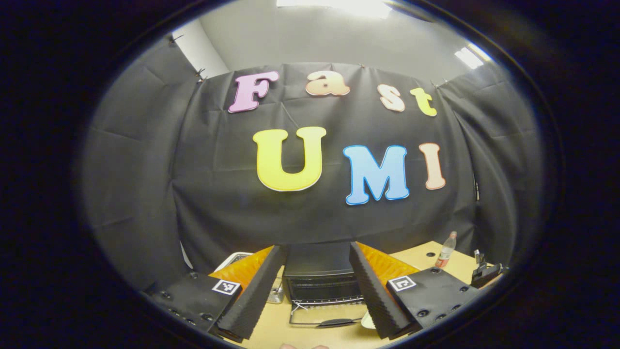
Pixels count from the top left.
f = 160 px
[request] If you stretched a string from the surface at 264,275 straight to the surface at 395,208, how long would it be, in inches? A rough figure will do.
[reply] 31 inches
[request] I wonder if the surface at 205,129 is further away from the camera than the surface at 264,275.
[reply] Yes
[request] Distance of the surface at 218,218 from the lens, in inches? A rough figure will do.
[reply] 26 inches
[request] Give me the direct distance from the surface at 360,192 to the surface at 218,218. Measure in inches. A rough figure will do.
[reply] 28 inches
